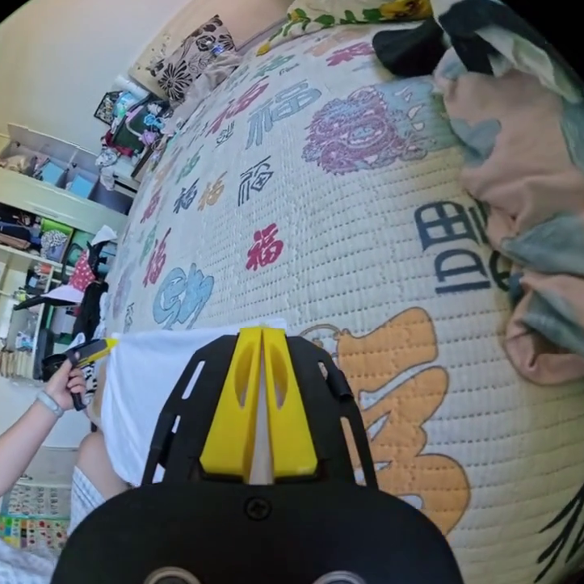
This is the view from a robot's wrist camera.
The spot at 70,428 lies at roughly 57.6 inches from the camera.
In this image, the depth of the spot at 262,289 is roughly 7.1 inches.
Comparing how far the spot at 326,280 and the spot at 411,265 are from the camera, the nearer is the spot at 411,265.
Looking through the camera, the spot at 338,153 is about 7.2 inches away.
